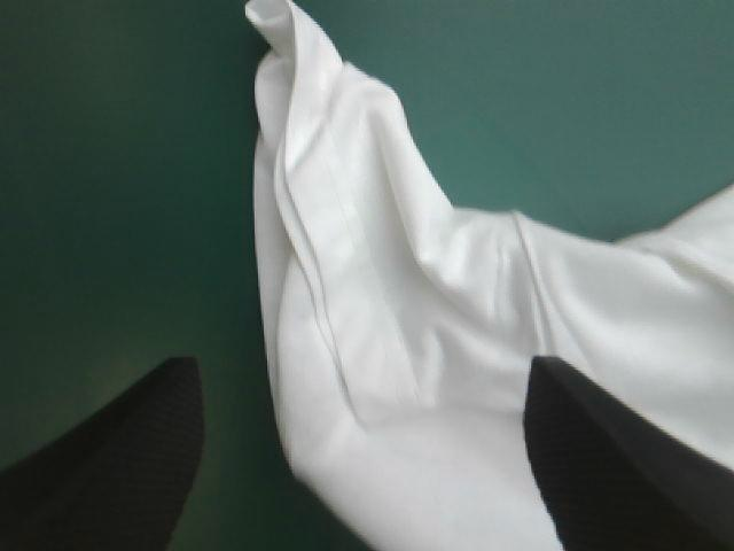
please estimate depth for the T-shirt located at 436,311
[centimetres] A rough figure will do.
24 cm
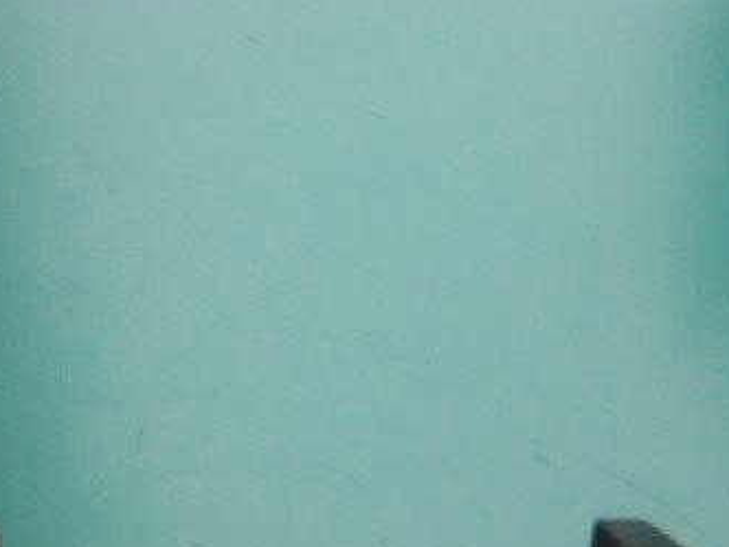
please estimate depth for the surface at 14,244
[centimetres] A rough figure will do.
30 cm
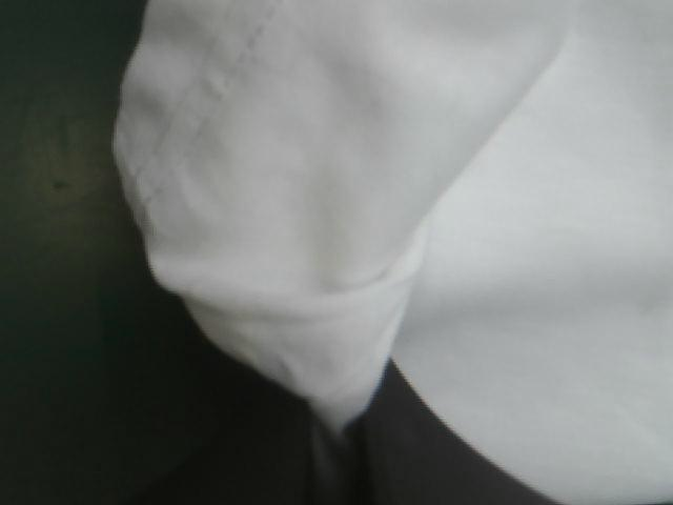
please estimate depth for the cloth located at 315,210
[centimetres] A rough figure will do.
10 cm
